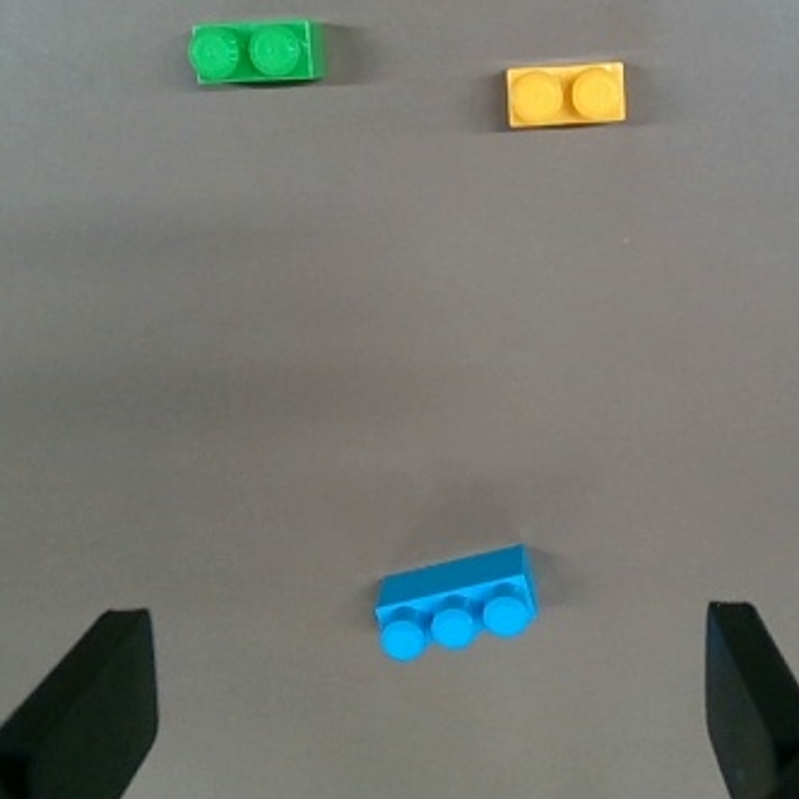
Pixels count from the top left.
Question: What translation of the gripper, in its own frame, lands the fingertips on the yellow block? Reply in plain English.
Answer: The move is 1.5in right, 5.0in up and 13.5in forward.

